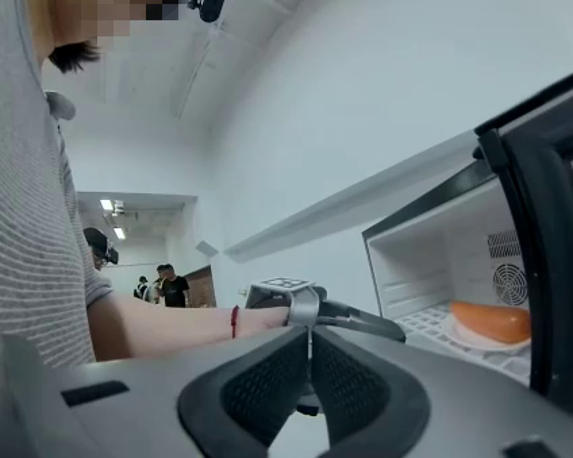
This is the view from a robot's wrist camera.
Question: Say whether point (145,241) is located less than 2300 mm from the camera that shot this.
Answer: No.

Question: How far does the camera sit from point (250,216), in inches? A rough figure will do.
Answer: The camera is 65 in from point (250,216).

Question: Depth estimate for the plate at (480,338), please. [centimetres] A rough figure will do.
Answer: 19 cm.

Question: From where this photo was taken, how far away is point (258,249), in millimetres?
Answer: That's 1834 mm.

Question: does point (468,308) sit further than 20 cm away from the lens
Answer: Yes.

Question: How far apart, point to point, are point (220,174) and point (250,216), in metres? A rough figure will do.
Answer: Best guess: 0.83 m.

